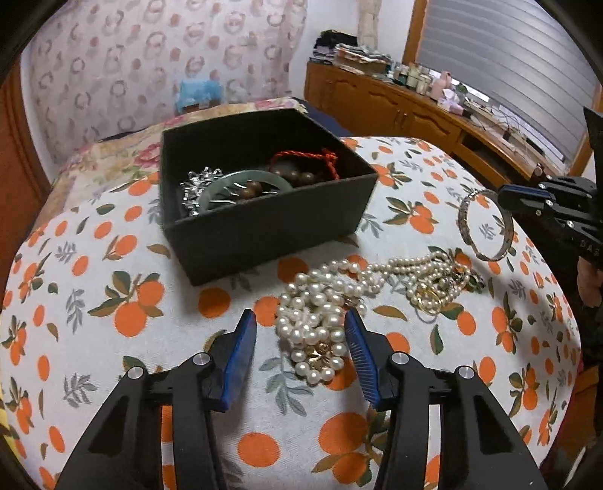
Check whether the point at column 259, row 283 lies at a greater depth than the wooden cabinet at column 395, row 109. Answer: nope
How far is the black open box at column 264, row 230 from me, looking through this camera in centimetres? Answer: roughly 12.6 cm
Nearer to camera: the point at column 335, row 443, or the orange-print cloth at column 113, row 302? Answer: the point at column 335, row 443
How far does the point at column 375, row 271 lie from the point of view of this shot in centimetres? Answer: roughly 16.0 cm
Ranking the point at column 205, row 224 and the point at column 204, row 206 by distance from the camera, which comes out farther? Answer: the point at column 204, row 206
